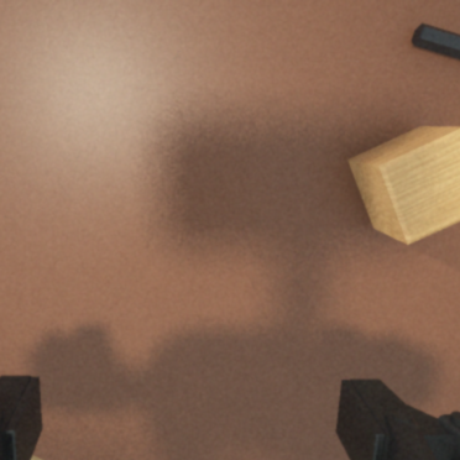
To point right at the spot at 151,252, I need to shift one centimetre to the left and two centimetres up.
Relative to where the jaws point in the wrist view, the block is six centimetres up.
Aiming the tool tip at the spot at 208,406 without moving forward requires one centimetre to the right and six centimetres down.
I need to move sideways to line up with the block, and the move is nine centimetres to the right.
